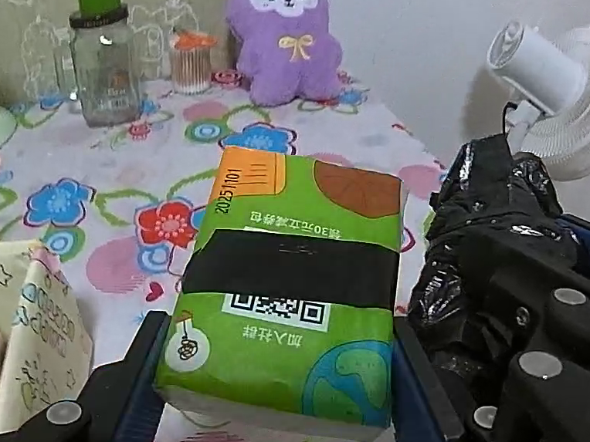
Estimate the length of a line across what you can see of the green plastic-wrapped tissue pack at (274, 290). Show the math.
True size ≈ 5.0 cm
Edges: (182, 277), (393, 307)
Apparent size = √((393 − 182)² + (307 − 277)²) = 213 px
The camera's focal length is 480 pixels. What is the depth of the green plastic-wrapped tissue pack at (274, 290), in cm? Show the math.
Distance = focal length × true size ÷ apparent size = 480 × 5.0 ÷ 213 = 11.3 cm
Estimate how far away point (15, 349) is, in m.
0.183
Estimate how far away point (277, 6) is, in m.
0.574
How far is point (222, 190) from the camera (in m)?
0.125
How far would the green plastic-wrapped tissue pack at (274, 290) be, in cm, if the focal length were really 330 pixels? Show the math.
Distance = focal length × true size ÷ apparent size = 330 × 5.0 ÷ 213 = 7.7 cm
